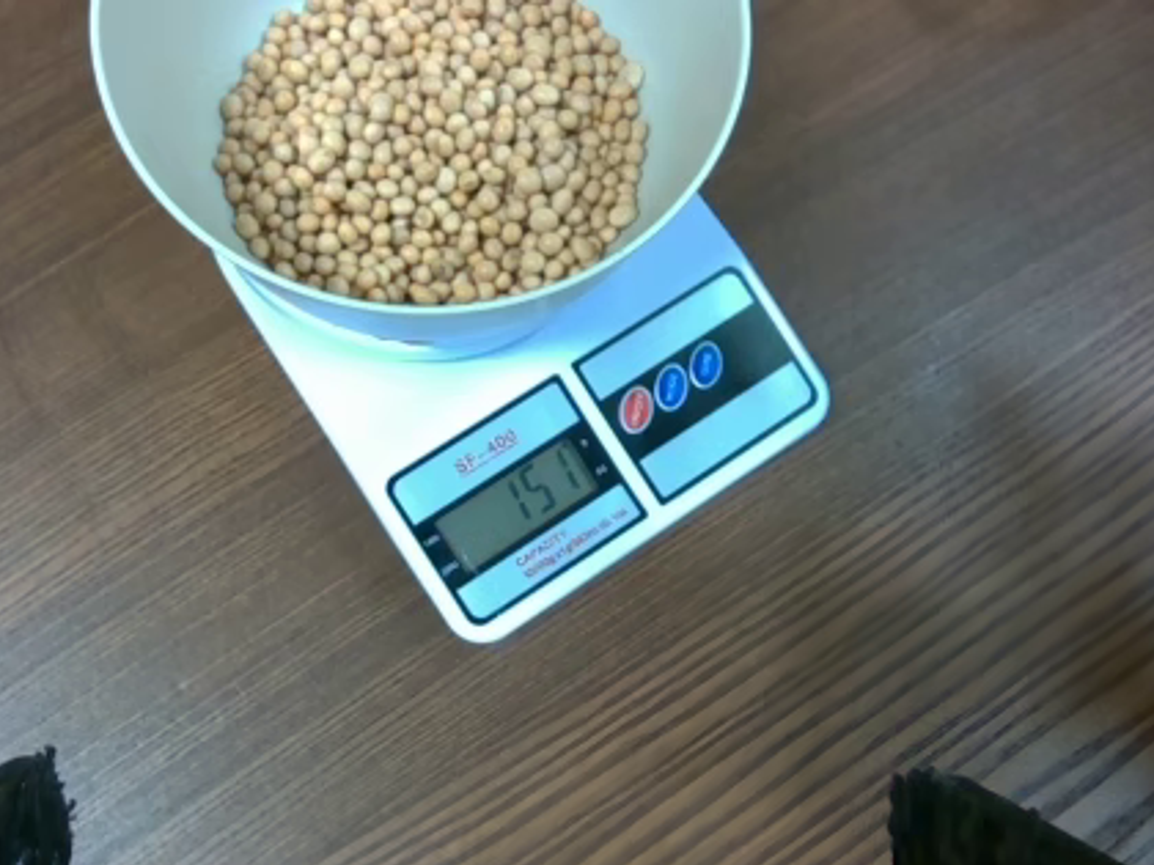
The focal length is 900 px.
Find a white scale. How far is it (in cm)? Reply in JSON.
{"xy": [539, 451], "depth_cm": 29.2}
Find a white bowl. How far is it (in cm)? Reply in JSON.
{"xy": [174, 45], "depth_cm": 25.3}
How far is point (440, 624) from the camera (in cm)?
30.0
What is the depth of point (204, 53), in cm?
26.6
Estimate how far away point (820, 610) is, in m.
0.308
